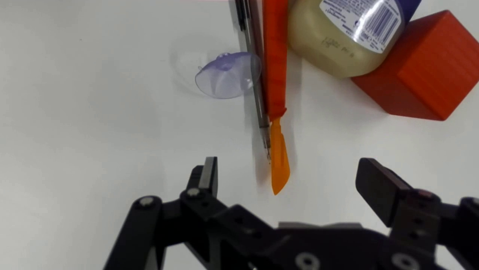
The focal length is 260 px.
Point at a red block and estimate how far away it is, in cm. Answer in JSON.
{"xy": [424, 79], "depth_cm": 16.0}
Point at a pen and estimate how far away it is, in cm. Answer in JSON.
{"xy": [260, 105], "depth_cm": 19.8}
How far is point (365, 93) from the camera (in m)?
0.21
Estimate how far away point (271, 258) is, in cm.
7.2
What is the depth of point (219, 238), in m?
0.09
